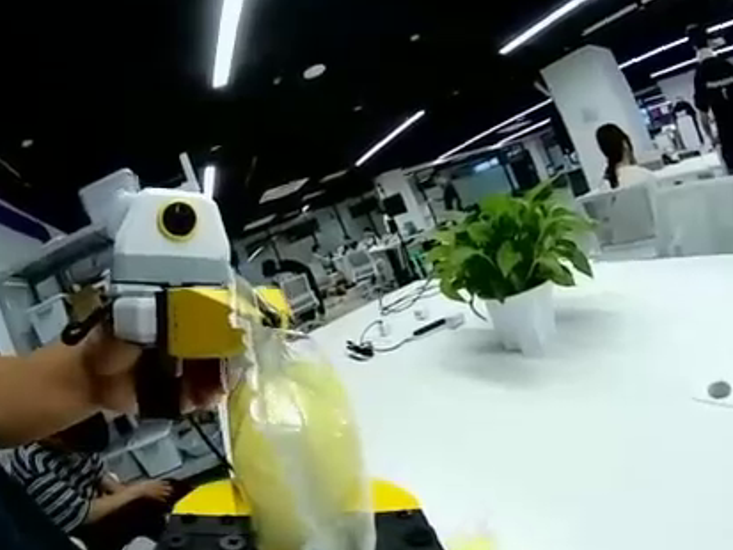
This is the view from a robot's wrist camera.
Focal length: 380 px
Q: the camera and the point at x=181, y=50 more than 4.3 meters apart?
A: No.
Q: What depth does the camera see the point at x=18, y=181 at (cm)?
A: 232.3 centimeters.
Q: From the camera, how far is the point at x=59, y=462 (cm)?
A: 80.6 centimeters.
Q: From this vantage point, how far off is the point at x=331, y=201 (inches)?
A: 224.8 inches.
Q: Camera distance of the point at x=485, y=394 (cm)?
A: 62.7 centimeters.
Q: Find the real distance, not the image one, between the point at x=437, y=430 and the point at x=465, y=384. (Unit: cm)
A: 14.7 centimeters.
